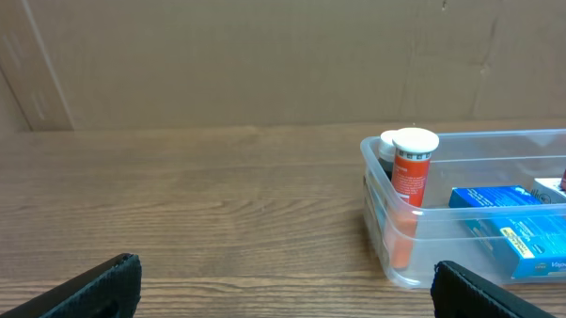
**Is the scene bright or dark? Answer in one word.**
Bright

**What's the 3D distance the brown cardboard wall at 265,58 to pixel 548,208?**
46.9 cm

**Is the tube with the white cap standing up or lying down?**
It is standing upright.

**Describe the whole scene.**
A clear plastic bin sits on the right side of a wooden surface, holding a red tube with a white cap, a blue box and a few other items that are partly hidden. The rest of the surface is empty, with a plain brown panel behind it. Two dark gripper tips poke in at the bottom of the view.

